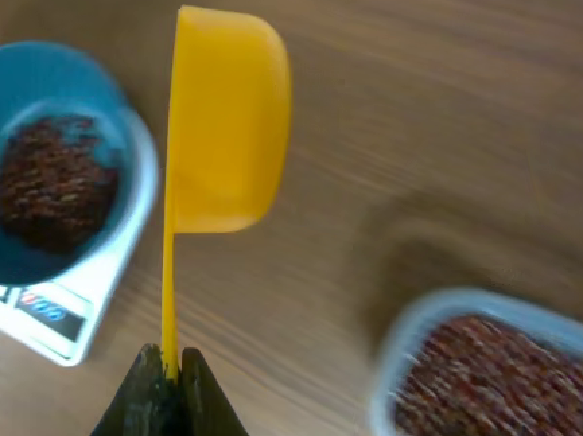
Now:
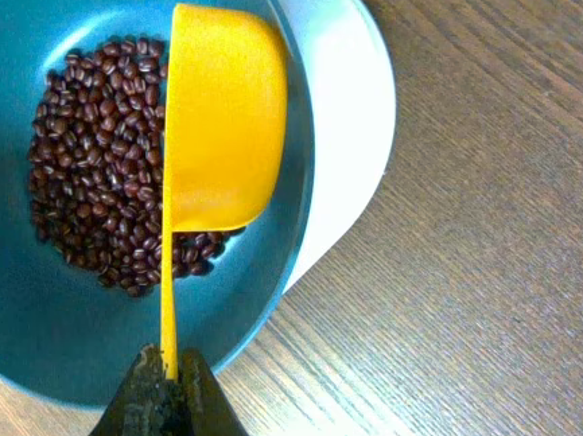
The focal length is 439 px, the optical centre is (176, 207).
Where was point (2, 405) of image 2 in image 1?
out of view
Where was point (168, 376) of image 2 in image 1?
on the gripper
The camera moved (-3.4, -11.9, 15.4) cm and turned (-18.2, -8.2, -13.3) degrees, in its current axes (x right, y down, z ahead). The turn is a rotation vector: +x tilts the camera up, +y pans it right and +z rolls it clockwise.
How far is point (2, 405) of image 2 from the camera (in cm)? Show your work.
Same point in image 1: out of view, so can't triangulate
Estimated depth ≈ 31.0 cm
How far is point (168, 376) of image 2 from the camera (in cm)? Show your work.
Same point in image 1: it moves with the camera, so can't triangulate
Estimated depth ≈ 7.7 cm
